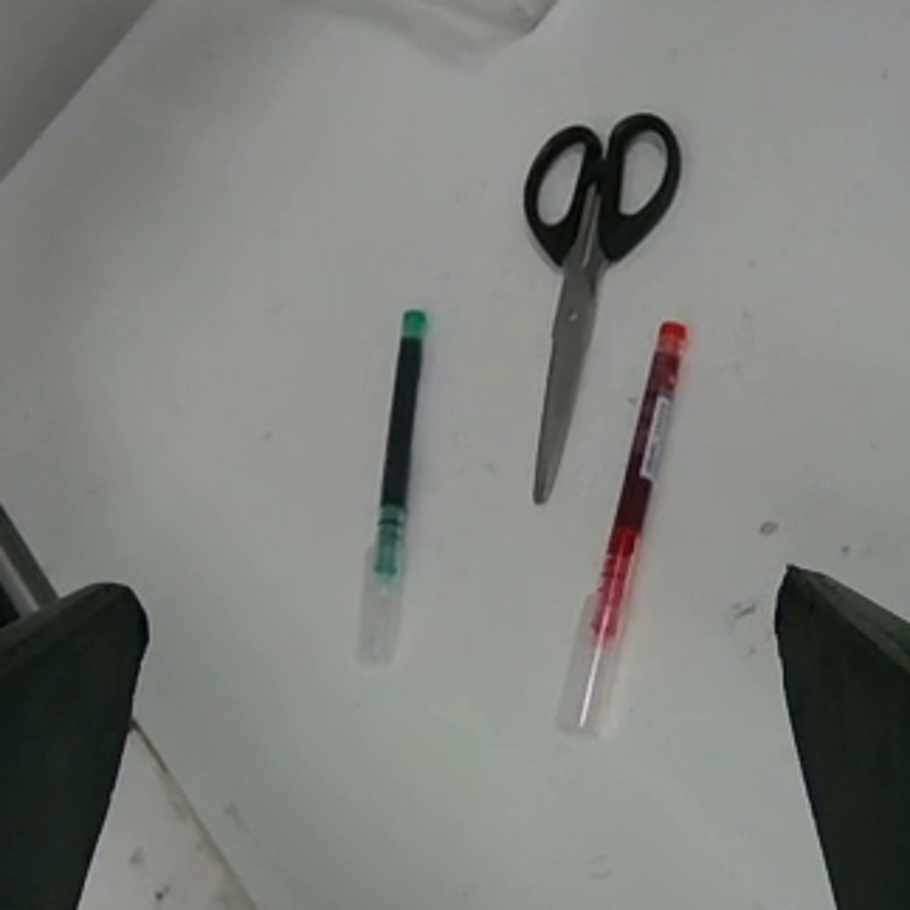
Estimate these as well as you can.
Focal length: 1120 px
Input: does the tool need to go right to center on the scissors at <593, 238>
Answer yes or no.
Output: yes
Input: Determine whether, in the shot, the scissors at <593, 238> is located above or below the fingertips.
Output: above
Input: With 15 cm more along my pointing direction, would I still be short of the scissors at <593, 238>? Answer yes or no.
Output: yes
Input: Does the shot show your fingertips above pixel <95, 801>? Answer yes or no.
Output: yes
